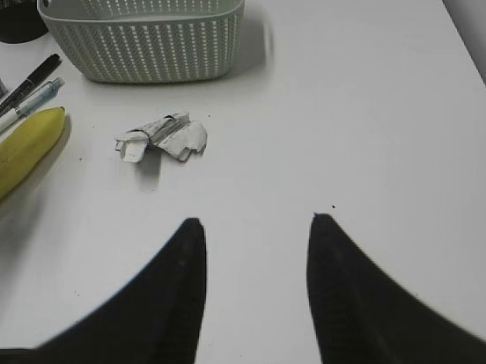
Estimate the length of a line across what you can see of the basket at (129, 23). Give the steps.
Real span ≈ 18.9 cm
Edge pixels: (46, 24), (240, 24)
Apparent span = 240 - 46 = 194 px
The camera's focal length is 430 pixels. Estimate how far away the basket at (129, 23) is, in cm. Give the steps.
Distance from the camera = focal length × real span / apparent span = 430 × 18.9 / 194 = 41.9 cm
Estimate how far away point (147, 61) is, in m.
0.455
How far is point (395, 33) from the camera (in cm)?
54.7
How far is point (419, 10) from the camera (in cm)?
57.5
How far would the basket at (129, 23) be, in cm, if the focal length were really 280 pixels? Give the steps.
Distance from the camera = focal length × real span / apparent span = 280 × 18.9 / 194 = 27.3 cm
